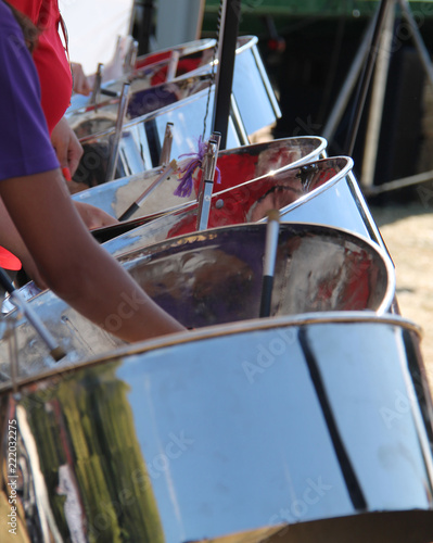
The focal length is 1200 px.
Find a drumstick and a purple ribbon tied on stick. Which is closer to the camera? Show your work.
Drumstick: at (269, 261), depth ≈ 183.0 cm
Purple ribbon tied on stick: at (191, 169), depth ≈ 243.1 cm
Comparison: 183.0 < 243.1
Closer: drumstick
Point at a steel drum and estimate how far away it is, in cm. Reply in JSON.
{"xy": [262, 196], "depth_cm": 244.0}
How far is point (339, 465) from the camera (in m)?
1.654
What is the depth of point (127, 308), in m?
1.747
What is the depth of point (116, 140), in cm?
291.4
